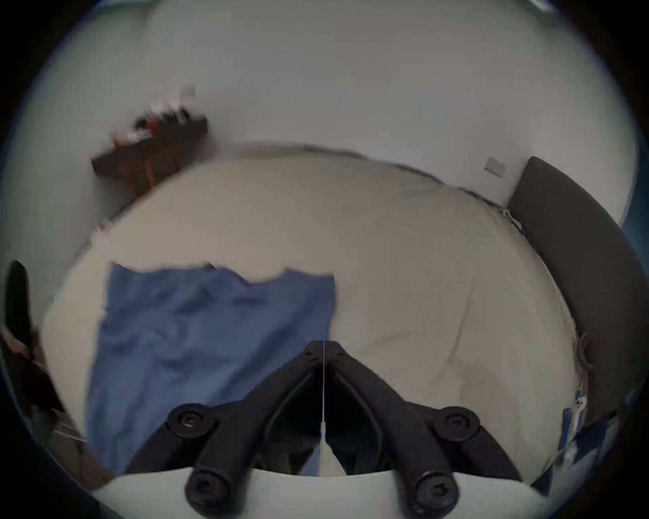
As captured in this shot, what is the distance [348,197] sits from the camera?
58.0cm

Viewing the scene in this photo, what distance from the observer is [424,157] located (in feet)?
3.15

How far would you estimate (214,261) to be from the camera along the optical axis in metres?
0.33

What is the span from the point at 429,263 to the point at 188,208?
0.66m

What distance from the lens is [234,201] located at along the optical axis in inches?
19.59

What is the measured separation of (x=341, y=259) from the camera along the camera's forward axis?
381 mm

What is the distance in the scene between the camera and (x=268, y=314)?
259mm

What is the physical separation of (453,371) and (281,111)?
1340 millimetres

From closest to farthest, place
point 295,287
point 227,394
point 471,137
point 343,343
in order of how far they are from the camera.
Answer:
point 227,394, point 343,343, point 295,287, point 471,137

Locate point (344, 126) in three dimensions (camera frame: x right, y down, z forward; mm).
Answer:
(114, -768, 929)

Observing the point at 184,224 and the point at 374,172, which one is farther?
the point at 374,172

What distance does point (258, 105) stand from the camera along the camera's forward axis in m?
0.88

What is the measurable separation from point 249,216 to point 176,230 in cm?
19.5

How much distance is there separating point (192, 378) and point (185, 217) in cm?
42.2

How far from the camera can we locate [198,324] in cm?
23.2

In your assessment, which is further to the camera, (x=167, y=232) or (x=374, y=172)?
(x=374, y=172)

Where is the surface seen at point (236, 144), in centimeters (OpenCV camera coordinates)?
(-57.4, -75.3, 101.5)

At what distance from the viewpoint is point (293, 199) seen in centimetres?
52.9

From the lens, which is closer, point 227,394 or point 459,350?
point 227,394

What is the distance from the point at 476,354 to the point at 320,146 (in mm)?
1204

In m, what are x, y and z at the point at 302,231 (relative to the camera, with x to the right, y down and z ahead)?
(-0.051, -0.066, 0.430)

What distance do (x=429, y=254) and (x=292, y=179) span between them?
1.638ft

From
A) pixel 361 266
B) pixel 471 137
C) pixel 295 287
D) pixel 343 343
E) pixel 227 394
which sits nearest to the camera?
pixel 227 394
